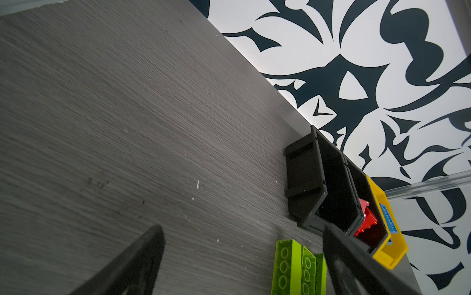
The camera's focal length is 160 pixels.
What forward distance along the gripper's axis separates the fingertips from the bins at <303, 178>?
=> 0.180 meters
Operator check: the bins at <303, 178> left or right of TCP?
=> right
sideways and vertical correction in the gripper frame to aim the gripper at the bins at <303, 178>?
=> right 0.118 meters, down 0.106 meters
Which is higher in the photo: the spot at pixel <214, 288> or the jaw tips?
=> the jaw tips
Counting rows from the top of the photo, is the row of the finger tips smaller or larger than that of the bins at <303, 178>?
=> larger
